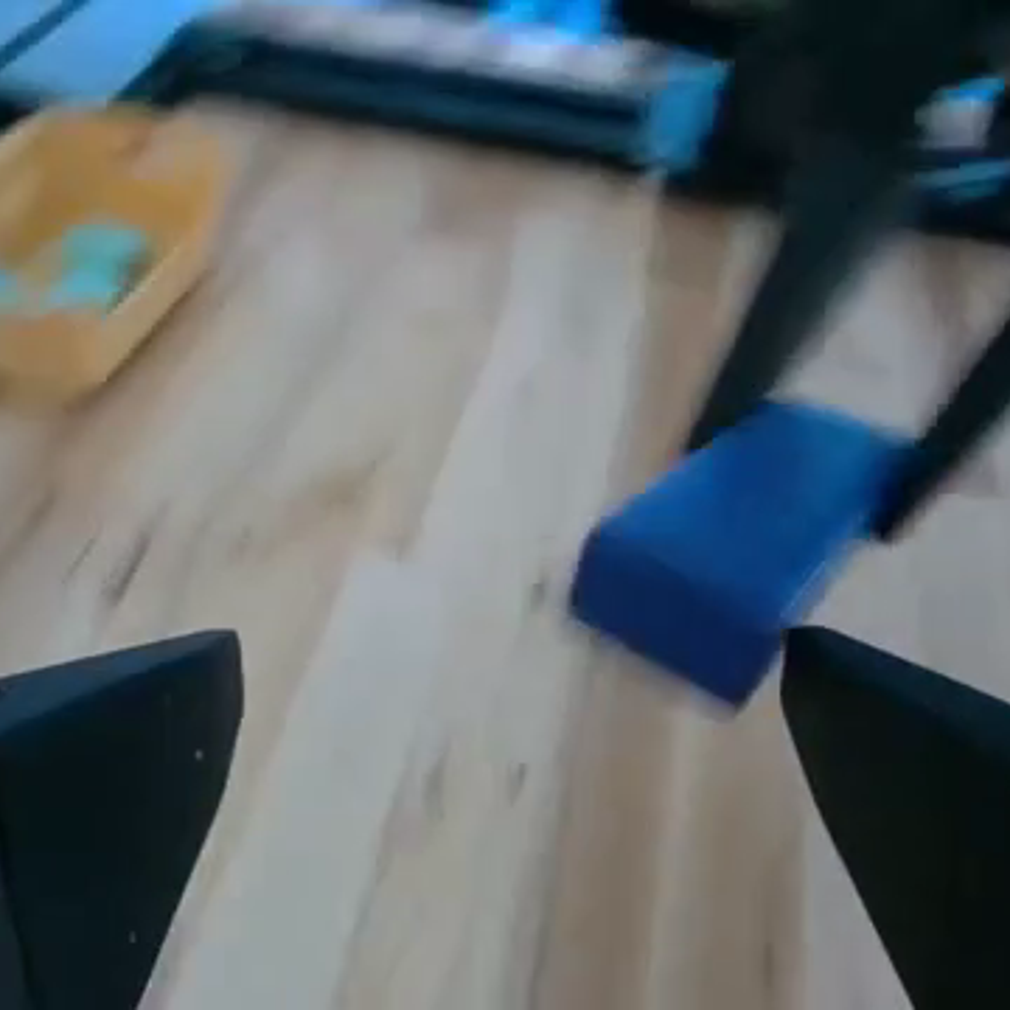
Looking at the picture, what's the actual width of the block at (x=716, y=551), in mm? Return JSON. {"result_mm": 26}
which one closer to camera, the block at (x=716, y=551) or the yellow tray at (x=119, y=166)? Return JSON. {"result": "block"}
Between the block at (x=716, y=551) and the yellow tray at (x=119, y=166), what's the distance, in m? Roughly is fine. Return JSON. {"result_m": 0.44}
